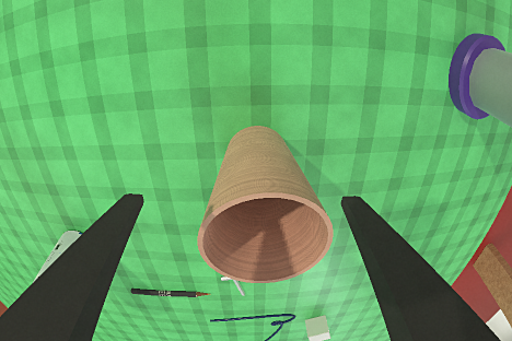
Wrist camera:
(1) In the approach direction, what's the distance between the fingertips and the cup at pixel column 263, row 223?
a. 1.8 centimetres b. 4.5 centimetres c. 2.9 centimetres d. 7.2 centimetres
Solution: d
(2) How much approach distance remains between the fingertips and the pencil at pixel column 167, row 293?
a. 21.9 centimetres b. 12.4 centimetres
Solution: b
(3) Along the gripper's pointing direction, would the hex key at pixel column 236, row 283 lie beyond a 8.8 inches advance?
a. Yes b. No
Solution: b
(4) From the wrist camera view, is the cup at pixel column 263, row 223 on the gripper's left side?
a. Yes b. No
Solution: b
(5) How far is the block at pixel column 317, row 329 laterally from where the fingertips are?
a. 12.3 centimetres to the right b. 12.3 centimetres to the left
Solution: a
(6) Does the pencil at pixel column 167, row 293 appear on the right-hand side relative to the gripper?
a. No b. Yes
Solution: a
